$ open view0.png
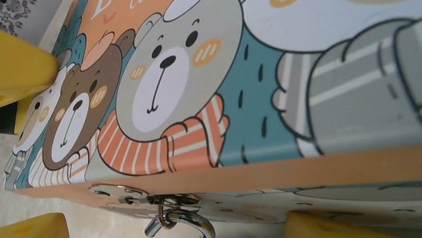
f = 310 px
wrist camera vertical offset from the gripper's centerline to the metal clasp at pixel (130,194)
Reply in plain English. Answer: In the gripper frame, the vertical correction needed to align with the metal clasp at pixel (130,194) is 1.2 cm up.
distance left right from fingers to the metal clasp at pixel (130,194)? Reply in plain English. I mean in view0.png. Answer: The lateral offset of the metal clasp at pixel (130,194) from the gripper fingertips is 1.4 cm to the left.
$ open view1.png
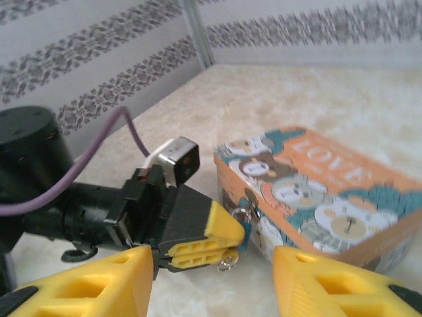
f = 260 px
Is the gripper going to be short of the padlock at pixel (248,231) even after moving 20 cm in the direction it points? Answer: No
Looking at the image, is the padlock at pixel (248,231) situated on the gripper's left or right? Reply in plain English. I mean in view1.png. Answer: Horizontally, the padlock at pixel (248,231) is offset from the gripper to the right.
